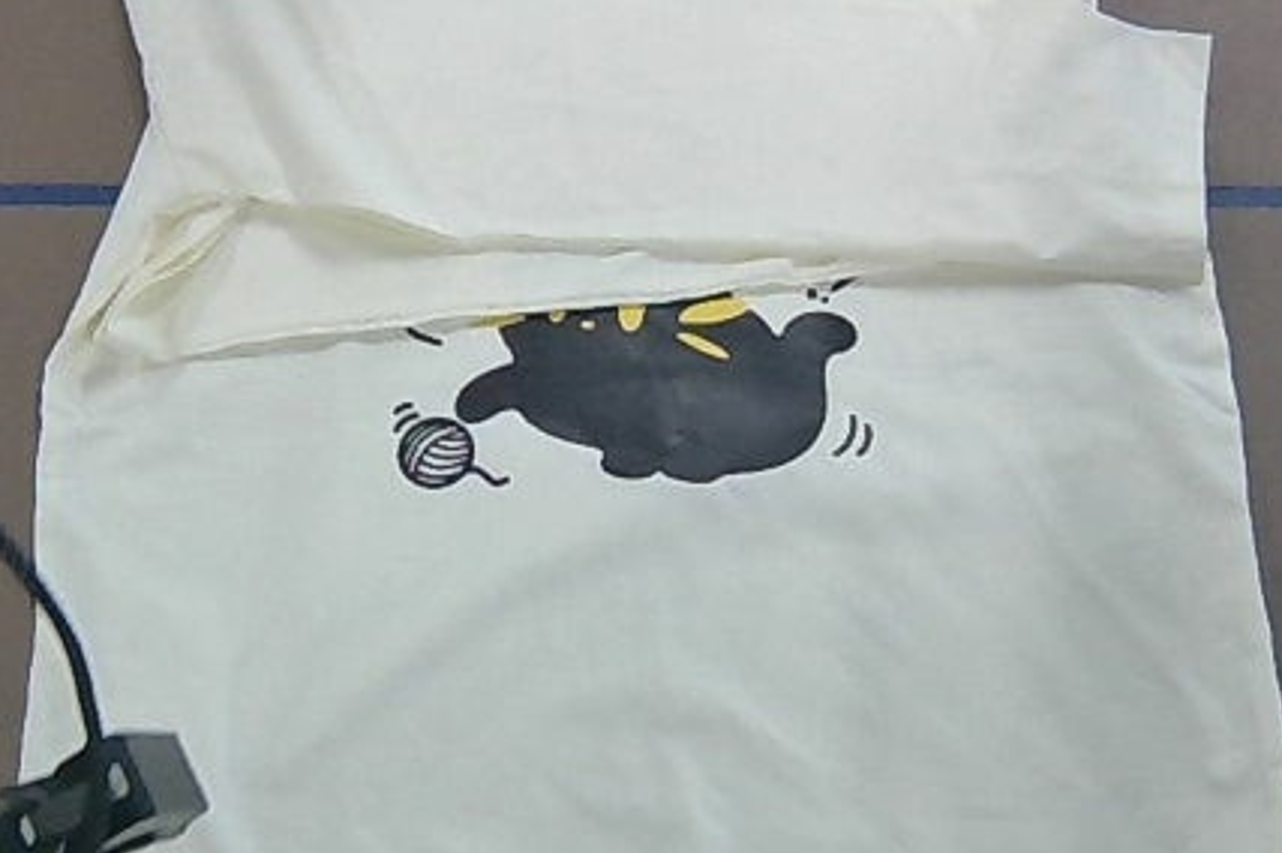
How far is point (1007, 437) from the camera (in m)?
0.860
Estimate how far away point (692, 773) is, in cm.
81.2
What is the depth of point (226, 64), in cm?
90.2
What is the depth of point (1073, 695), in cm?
82.2
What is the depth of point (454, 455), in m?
0.856
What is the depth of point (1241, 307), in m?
0.889
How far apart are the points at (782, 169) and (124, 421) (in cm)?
29.5
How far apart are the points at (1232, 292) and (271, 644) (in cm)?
42.5
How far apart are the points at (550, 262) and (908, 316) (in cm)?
15.2
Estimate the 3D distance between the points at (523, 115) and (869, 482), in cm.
21.9
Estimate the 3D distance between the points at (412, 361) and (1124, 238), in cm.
30.1
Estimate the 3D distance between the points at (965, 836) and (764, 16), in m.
0.370
